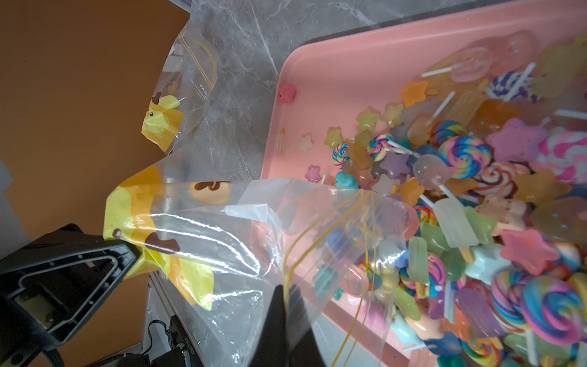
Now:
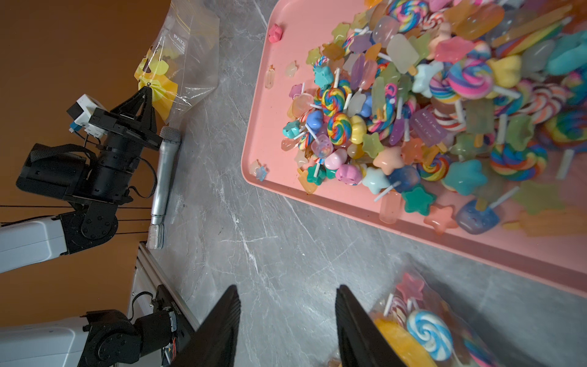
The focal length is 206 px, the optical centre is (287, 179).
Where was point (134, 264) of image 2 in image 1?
[148, 282]
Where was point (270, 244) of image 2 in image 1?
hidden
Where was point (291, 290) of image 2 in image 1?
out of view
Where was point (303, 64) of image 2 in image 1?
[320, 142]
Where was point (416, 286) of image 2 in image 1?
out of view
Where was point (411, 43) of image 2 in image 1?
[467, 218]
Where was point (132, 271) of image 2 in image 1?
[146, 288]
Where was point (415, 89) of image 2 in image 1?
[468, 274]
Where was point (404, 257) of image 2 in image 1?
out of view
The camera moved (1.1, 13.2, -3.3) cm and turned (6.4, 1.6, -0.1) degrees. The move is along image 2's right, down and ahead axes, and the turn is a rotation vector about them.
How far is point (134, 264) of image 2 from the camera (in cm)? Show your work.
Match in image 1: (148, 282)
Lens distortion: small, but non-square pixels can throw off triangulation
Depth by eye ≈ 64.6 cm
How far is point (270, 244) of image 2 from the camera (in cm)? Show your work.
Match in image 1: hidden, so can't triangulate
Depth by eye ≈ 28.8 cm
